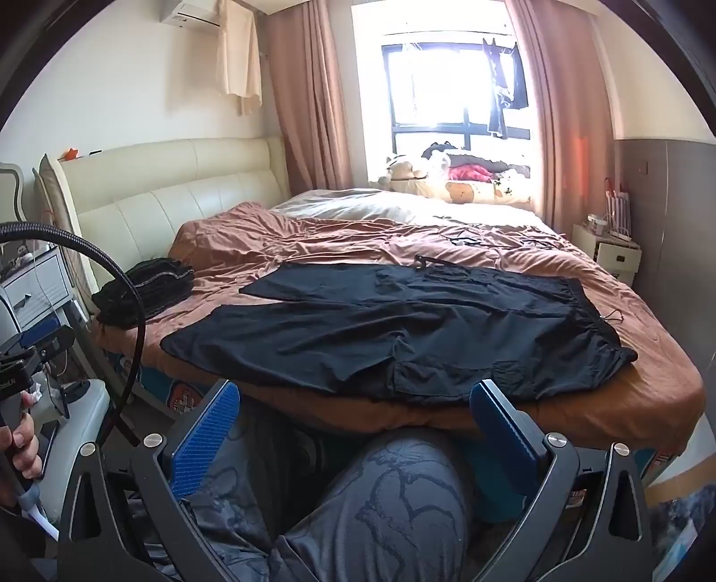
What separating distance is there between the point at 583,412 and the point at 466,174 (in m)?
1.921

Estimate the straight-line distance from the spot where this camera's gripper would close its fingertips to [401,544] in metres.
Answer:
0.159

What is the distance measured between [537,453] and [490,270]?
673 millimetres

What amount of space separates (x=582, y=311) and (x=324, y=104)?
6.392 ft

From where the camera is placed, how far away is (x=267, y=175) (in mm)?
1828

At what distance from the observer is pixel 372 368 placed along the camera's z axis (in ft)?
1.127

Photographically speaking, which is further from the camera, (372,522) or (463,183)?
(463,183)

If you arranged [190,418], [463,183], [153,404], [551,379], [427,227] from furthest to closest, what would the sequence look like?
[463,183]
[427,227]
[153,404]
[551,379]
[190,418]

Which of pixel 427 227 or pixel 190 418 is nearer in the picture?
pixel 190 418

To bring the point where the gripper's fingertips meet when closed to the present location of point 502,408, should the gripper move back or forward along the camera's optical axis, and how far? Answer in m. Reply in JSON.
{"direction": "back", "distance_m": 0.045}

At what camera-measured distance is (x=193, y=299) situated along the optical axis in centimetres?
71.9

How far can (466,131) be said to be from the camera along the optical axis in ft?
7.122

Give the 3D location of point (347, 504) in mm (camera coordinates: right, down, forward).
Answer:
(-8, 175, 209)

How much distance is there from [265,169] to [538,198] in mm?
1891

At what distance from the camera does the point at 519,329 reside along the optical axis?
360mm

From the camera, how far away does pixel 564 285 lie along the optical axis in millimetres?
511

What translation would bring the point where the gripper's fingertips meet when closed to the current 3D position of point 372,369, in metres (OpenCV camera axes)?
(0.018, 0.039, 0.214)

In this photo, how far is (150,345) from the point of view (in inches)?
19.77

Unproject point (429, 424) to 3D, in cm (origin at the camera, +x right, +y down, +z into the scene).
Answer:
(8.3, 13.1, 29.4)

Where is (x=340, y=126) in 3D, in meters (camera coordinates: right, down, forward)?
(-0.110, -1.275, 1.693)

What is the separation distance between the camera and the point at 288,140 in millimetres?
1799

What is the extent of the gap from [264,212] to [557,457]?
56.67 inches

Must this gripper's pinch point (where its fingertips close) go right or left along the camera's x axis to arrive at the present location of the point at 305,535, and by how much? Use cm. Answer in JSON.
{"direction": "left", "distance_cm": 4.6}

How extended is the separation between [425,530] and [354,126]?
211.5 centimetres

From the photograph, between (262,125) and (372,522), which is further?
(262,125)

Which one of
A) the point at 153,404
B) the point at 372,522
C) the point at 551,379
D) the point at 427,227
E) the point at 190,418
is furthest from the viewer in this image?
the point at 427,227

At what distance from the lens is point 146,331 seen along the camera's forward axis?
0.550 m
